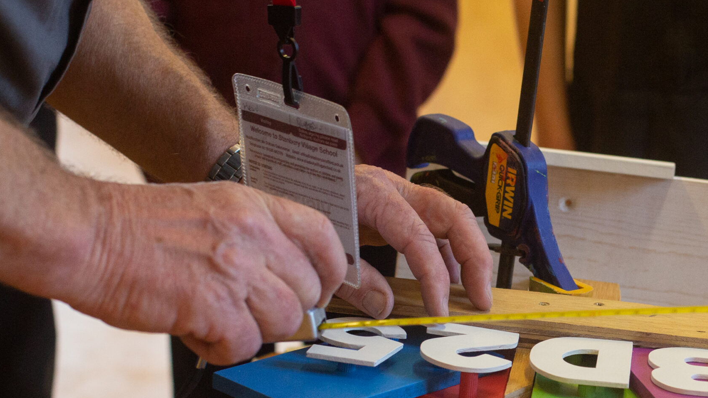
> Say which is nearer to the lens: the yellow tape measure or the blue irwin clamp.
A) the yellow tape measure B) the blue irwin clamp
A)
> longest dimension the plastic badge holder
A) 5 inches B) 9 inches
A)
